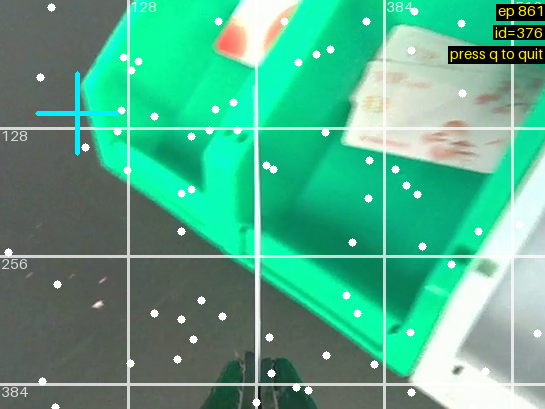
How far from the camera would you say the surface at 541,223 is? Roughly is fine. 24 centimetres.
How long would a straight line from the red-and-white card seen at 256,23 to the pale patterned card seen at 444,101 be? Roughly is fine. 15 centimetres.
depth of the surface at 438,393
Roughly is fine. 21 centimetres.
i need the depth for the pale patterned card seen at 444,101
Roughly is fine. 27 centimetres.
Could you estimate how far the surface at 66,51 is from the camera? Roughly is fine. 43 centimetres.
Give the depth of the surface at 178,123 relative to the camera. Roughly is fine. 35 centimetres.
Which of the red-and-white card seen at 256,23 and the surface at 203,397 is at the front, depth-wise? The surface at 203,397.
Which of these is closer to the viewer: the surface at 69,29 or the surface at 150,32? The surface at 150,32.
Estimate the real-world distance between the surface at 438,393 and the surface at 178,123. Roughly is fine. 25 centimetres.
